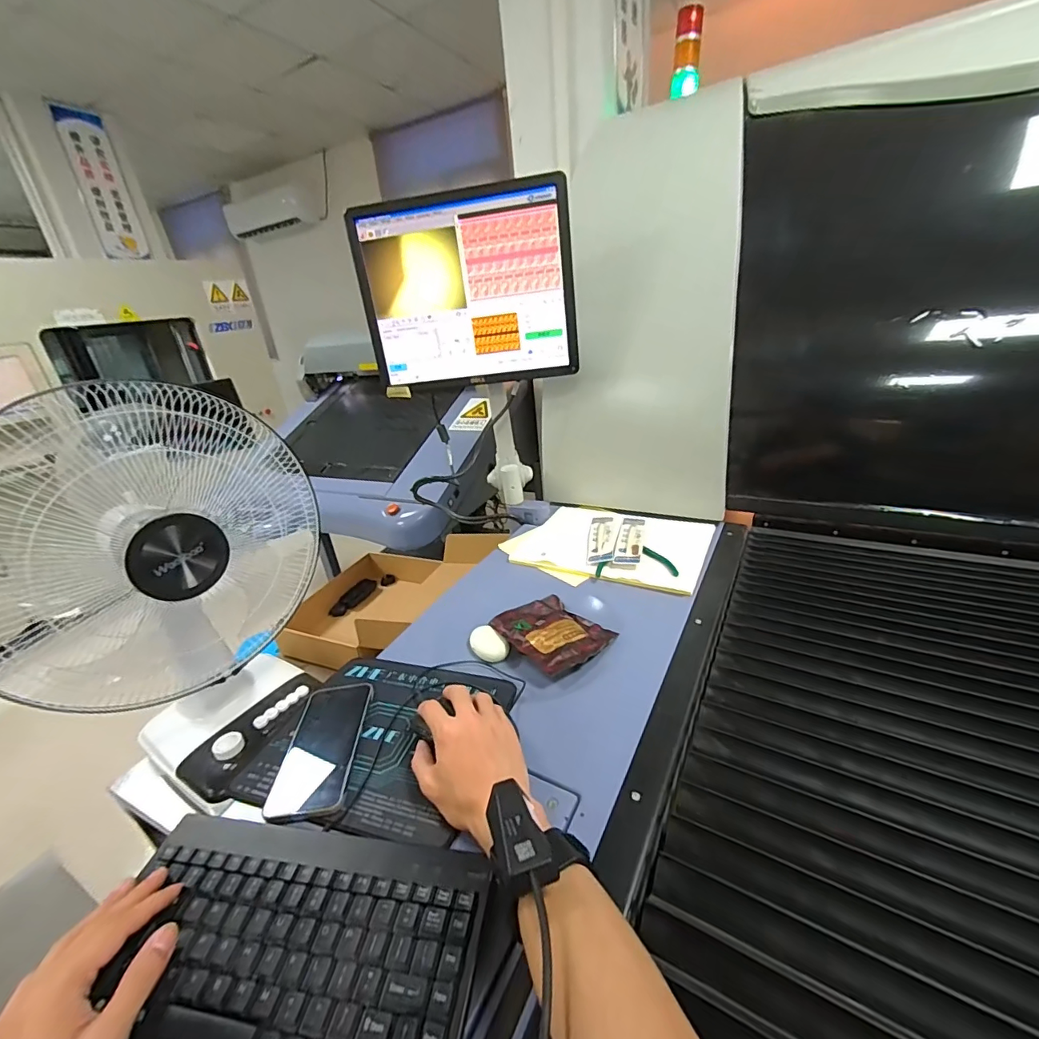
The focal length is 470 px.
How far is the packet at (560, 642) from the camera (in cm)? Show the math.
Edge pixels: (489, 623), (617, 636)
True size ~ 18.1 cm
Apparent size = sqrt((617 - 489)**2 + (636 - 623)**2) = 129 px
Distance from the camera = focal length * true size / apparent size = 470 * 18.1 / 129 = 65.9 cm
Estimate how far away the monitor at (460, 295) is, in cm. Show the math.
Edge pixels: (361, 296), (572, 272)
True size ~ 37.4 cm
Apparent size = sqrt((572 - 361)**2 + (296 - 272)**2) = 212 px
Distance from the camera = focal length * true size / apparent size = 470 * 37.4 / 212 = 82.9 cm
